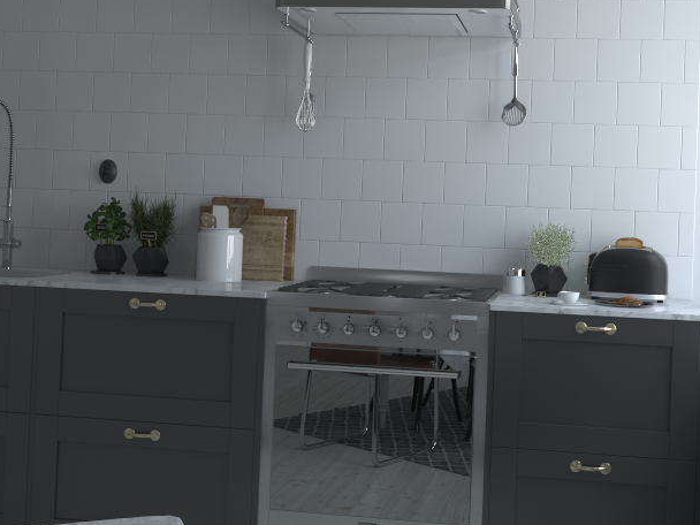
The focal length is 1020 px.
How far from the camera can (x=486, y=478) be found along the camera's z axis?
11.3 ft

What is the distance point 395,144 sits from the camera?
161 inches

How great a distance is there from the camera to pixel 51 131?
4.40 m

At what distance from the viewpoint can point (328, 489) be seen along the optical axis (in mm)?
3566

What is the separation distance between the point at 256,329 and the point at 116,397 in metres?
0.57

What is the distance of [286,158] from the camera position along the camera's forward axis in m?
4.18

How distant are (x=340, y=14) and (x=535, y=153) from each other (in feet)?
3.12

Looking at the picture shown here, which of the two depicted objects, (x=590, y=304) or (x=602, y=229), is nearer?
(x=590, y=304)

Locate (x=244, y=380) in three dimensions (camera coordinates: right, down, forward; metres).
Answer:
(-0.36, 0.41, 3.61)

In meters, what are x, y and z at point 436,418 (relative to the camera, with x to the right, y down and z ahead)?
(0.29, 0.52, 3.47)

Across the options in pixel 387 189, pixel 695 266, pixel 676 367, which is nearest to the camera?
pixel 676 367

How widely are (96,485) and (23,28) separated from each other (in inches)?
77.3

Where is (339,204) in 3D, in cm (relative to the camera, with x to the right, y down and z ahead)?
(-4, -24, 414)

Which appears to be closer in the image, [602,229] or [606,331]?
[606,331]

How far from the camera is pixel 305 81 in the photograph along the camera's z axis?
4.02 metres

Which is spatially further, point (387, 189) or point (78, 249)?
point (78, 249)

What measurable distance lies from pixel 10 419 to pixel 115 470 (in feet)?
1.41

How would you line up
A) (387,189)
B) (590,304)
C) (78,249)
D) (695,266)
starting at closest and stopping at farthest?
(590,304) < (695,266) < (387,189) < (78,249)

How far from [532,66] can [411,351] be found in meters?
1.27

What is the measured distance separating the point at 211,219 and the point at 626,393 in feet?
5.56

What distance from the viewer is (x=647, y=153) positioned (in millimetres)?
3865

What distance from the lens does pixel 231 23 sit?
421 centimetres

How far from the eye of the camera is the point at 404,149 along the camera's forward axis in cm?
407
